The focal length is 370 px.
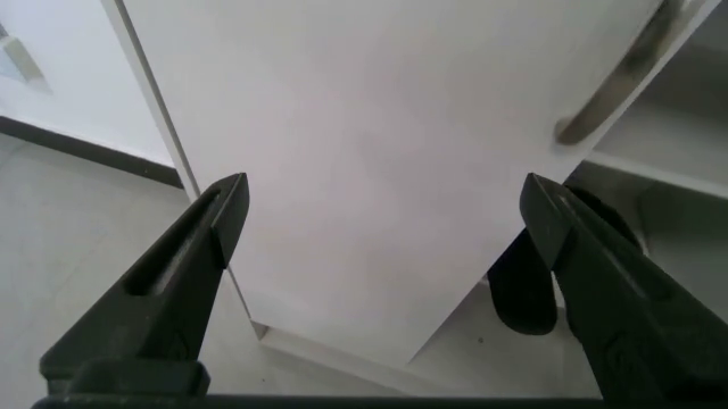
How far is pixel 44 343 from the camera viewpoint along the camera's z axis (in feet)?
1.636

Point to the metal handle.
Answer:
(620, 74)
